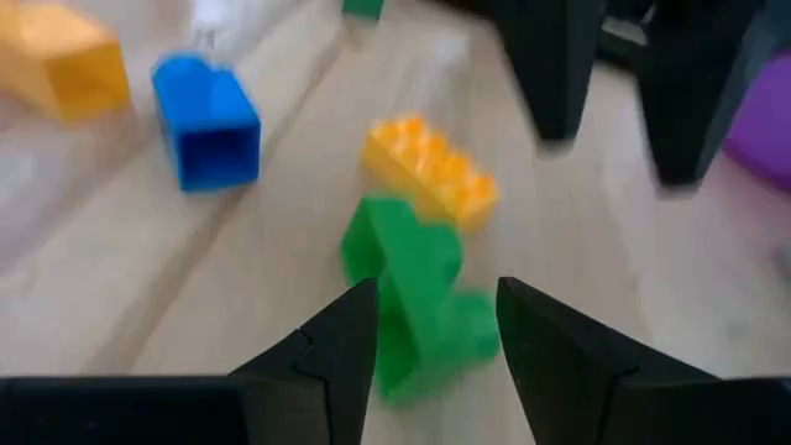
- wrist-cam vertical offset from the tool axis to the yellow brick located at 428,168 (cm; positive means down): -1.6
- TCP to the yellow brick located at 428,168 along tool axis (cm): 8.1
